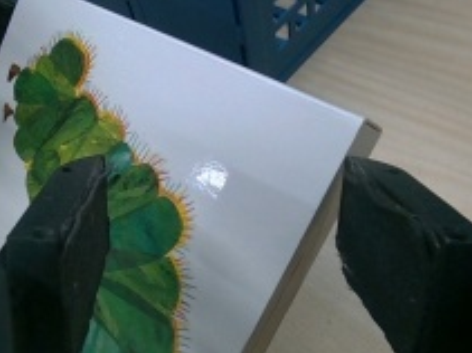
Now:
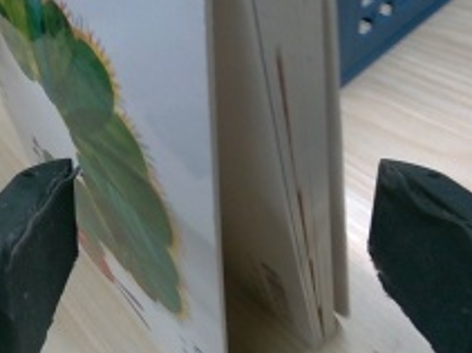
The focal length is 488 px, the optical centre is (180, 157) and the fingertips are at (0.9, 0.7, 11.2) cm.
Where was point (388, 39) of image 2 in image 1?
[308, 44]
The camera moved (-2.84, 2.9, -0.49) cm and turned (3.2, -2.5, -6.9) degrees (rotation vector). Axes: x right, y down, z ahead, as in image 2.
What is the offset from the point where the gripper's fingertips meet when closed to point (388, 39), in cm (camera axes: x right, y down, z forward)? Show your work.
Same point in image 1: (308, 44)
Lens distortion: small
With the camera's turn undone = (308, 44) rotated by (-3.2, 2.5, 6.9) degrees = (341, 88)
Disparity in y = 88 - 39 = 49 px
Pixels from centre = 88 - 157 = -69 px
Depth = (focal length * move down - pixels from centre * move ahead) / disparity = (488 * 2.9 - (-69) * (-0.49)) / 49 = (1415.2 - 33.81) / 49 = 1381.39 / 49 = 28.2 cm
Right of the camera ~ 12.1 cm
Down from the camera ~ -7.0 cm
Offset = (right, down, depth) - fingertips = (12.1, -7.0, 28.2) - (0.9, 0.7, 11.2) = (11.2, -7.7, 17.0) cm
Is that point where the fingertips would close? no
